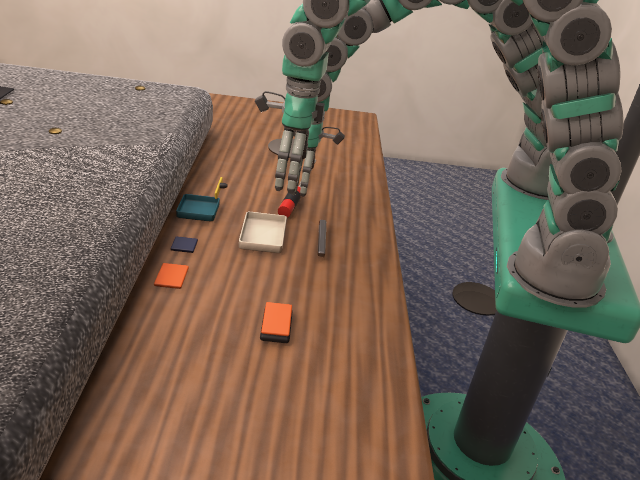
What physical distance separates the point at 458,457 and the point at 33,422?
48.23 inches

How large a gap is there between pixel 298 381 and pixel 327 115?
1312mm

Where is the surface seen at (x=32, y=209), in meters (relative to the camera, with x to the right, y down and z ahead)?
(-0.542, -0.058, 1.111)

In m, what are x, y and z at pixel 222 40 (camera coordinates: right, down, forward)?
(-0.549, -1.124, 3.319)

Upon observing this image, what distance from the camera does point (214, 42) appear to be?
3.326 meters

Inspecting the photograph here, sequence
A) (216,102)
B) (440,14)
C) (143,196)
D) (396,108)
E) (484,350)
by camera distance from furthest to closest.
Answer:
(396,108)
(440,14)
(216,102)
(484,350)
(143,196)

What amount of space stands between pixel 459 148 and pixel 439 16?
2.632 ft

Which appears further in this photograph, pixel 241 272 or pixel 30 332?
pixel 241 272

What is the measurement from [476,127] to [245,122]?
1991 mm

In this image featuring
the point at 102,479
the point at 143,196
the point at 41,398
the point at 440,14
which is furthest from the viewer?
the point at 440,14

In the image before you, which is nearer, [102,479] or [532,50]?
[102,479]

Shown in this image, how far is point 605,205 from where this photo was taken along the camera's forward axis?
991 millimetres

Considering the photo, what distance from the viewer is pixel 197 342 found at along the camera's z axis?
3.534ft

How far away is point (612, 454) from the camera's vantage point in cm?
189.4

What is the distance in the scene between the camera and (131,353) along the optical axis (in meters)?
1.035

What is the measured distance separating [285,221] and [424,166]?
7.685 feet

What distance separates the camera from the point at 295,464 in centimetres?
88.4

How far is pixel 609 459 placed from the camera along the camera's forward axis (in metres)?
1.875

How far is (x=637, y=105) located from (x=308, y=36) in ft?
2.180

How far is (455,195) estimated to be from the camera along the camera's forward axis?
3335 millimetres

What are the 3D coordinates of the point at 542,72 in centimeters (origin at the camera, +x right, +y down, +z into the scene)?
(35.2, -26.5, 93.2)

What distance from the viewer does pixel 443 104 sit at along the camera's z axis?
3484mm

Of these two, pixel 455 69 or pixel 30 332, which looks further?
pixel 455 69
